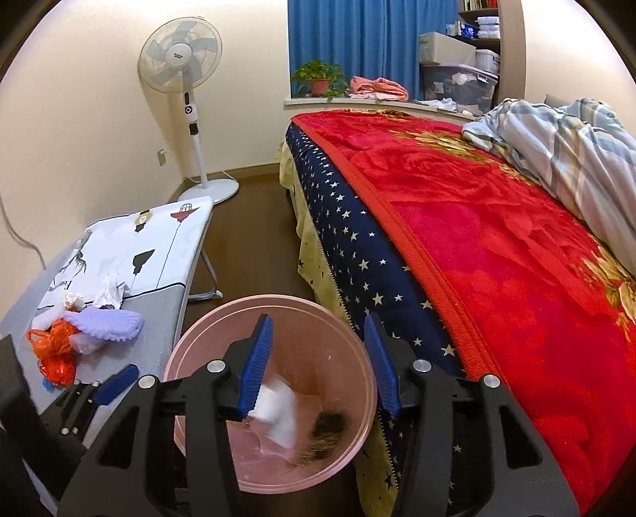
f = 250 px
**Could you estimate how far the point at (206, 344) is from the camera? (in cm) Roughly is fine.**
29 cm

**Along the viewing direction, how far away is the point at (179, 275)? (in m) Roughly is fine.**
0.35 m

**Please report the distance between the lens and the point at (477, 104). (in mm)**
1433 mm

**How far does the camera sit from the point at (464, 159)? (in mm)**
399 mm

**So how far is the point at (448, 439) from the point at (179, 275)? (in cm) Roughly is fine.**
40 cm

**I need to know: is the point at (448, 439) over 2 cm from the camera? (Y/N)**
Y

